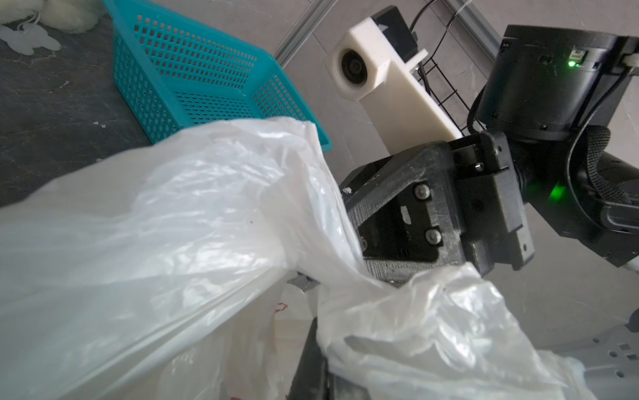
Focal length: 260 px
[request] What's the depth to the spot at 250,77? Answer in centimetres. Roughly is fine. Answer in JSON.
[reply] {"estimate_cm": 60}
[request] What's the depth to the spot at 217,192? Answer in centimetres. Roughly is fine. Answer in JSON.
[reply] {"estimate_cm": 7}
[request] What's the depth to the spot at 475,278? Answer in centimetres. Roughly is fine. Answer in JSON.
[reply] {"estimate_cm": 7}
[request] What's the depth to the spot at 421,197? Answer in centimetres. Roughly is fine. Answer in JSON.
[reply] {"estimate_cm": 12}
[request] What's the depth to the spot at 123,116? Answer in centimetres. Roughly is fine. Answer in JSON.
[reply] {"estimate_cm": 36}
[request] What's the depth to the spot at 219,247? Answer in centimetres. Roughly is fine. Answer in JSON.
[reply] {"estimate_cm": 7}
